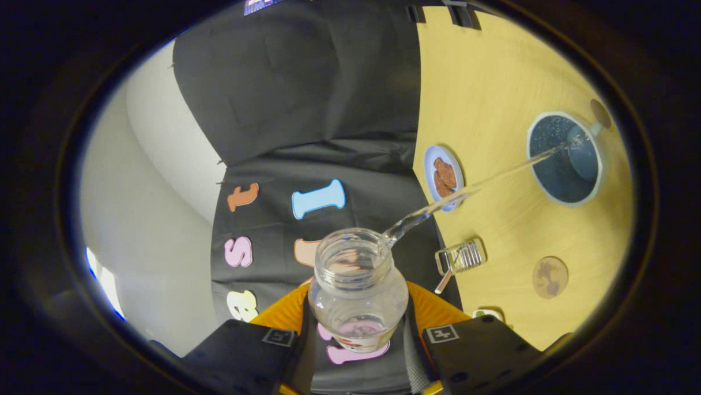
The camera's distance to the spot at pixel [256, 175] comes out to 1178 mm.
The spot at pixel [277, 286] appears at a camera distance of 712 mm.
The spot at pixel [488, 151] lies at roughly 263 mm from the camera.
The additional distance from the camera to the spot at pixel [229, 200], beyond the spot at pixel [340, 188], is 222 mm.
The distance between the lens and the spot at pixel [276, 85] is 751 mm.
